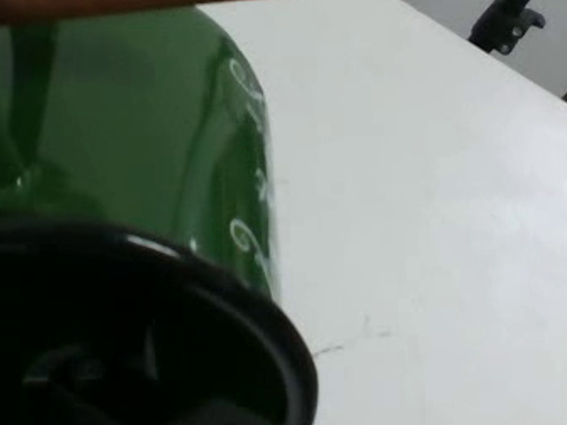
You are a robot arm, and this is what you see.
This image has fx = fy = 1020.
The image puts the surface at (490, 403) at a depth of 0.477 meters.
The estimated depth of the surface at (292, 0) from the camera is 0.585 meters.
The surface at (404, 262) lies at roughly 0.505 meters from the camera.
The camera sees the surface at (318, 58) at a depth of 0.565 meters.
The distance from the camera to the surface at (500, 188) is 0.565 meters.
By my estimate, the surface at (476, 129) is 0.586 meters from the camera.
The scene depth at the surface at (334, 179) is 0.517 meters.
